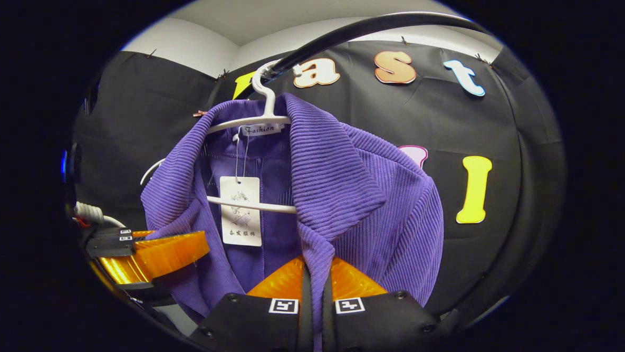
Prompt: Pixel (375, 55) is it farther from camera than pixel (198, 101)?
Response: No

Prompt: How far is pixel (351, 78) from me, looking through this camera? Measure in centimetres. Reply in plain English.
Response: The camera sees pixel (351, 78) at a depth of 59.0 cm.

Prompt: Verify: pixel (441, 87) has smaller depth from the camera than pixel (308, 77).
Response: Yes

